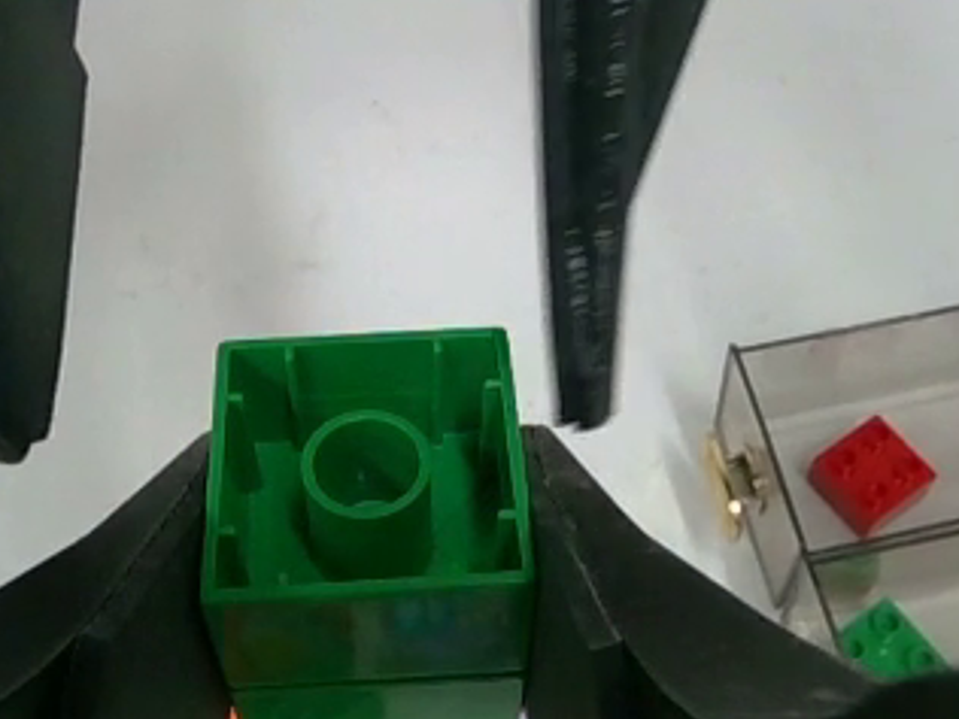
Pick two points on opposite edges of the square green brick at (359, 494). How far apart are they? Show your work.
Actual span ≈ 3.7 cm
Endpoints: (347, 337), (375, 681)
Span in pixels = √((375 - 347)² + (681 - 337)²) = 345 px
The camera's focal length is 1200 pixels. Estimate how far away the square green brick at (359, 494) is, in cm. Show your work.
Distance from the camera = focal length × actual span / span in pixels = 1200 × 3.7 / 345 = 12.9 cm
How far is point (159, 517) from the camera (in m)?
0.11
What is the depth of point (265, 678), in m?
0.12
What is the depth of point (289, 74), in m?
0.60
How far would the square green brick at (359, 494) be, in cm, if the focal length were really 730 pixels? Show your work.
Distance from the camera = focal length × actual span / span in pixels = 730 × 3.7 / 345 = 7.8 cm
